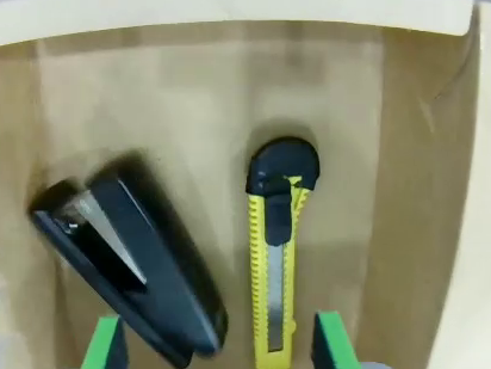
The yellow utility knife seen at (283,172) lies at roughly 0.209 metres from the camera.
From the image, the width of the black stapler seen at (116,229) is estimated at 0.054 metres.
